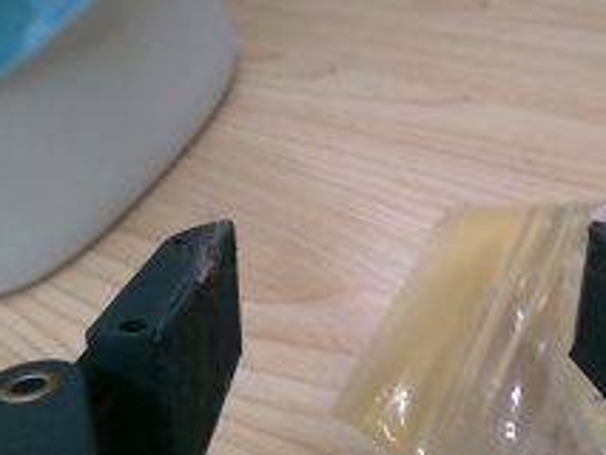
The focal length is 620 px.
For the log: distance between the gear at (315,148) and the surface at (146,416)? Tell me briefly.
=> I don't see any gear in this image.
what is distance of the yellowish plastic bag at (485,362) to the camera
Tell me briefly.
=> From the viewpoint of this photo, the yellowish plastic bag at (485,362) is 17.7 cm away.
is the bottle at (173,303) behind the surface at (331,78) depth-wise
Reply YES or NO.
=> I can't answer that: there isn't a bottle in the photo.
